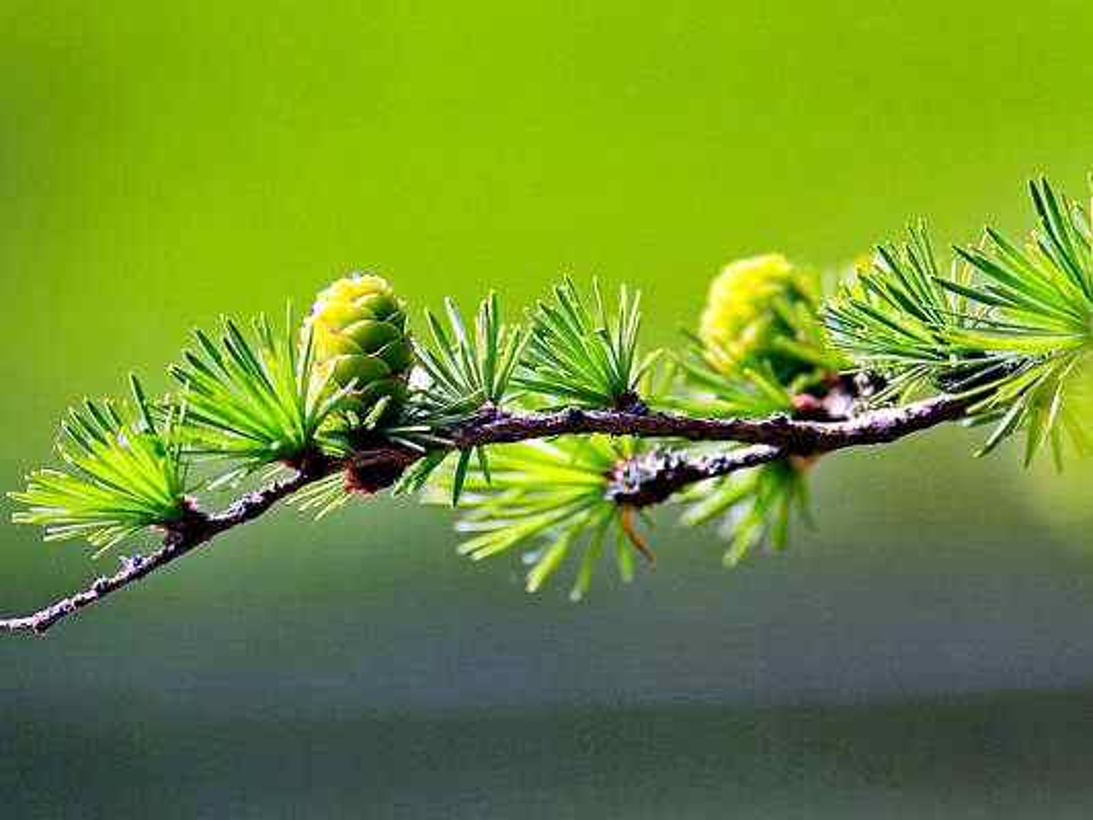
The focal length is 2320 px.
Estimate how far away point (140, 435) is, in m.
0.367
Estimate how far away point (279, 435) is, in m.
0.362
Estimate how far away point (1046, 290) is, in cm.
35.4
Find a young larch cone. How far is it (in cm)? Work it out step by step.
Pixel: (361, 341)
Edges: (341, 279), (386, 415)
Apparent size = sqrt((386 - 341)^2 + (415 - 279)^2) = 143 px
True size: about 2.3 cm
Depth = focal length * true size / apparent size = 2320 * 2.3 / 143 = 37.3 cm
